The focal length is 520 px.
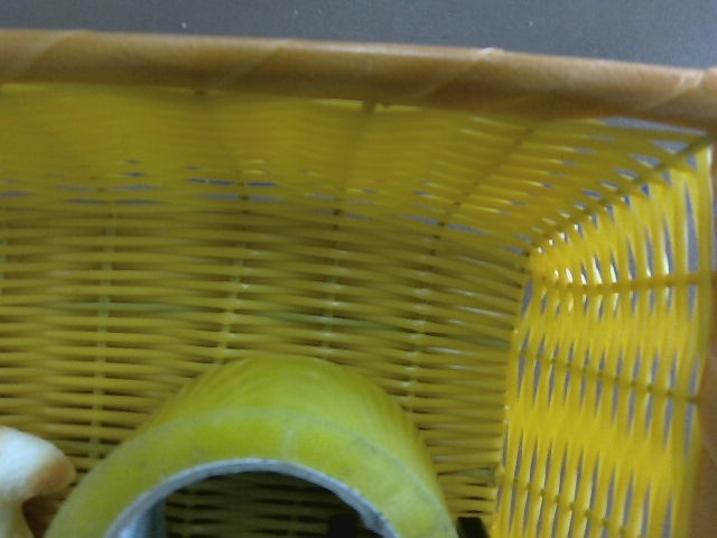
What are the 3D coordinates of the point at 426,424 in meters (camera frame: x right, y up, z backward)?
(0.022, -0.052, -0.173)

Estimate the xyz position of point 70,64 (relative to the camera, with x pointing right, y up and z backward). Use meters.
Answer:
(-0.061, 0.043, -0.109)

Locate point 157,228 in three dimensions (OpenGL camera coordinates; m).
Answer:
(-0.066, 0.013, -0.168)

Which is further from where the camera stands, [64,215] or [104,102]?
[64,215]

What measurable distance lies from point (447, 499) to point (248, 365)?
82 millimetres

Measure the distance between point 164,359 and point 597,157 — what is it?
14.2cm

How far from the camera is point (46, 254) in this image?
0.168 meters

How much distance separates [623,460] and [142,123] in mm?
151

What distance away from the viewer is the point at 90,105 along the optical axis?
0.392ft

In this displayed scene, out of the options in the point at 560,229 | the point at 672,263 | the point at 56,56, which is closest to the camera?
the point at 56,56

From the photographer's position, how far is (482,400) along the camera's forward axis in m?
0.173

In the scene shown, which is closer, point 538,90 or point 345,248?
point 538,90

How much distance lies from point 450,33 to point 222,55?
9.6cm

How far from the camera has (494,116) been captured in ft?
0.386

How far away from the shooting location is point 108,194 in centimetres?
16.2

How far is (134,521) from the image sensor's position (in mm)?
128

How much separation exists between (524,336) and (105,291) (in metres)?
0.137

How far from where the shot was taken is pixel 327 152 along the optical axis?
0.137 m

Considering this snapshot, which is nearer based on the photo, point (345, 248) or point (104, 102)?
point (104, 102)

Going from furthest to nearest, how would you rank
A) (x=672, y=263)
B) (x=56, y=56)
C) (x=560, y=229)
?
(x=560, y=229), (x=672, y=263), (x=56, y=56)

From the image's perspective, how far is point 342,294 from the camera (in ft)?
0.556

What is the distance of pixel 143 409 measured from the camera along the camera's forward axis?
171mm

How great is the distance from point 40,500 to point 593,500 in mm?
170
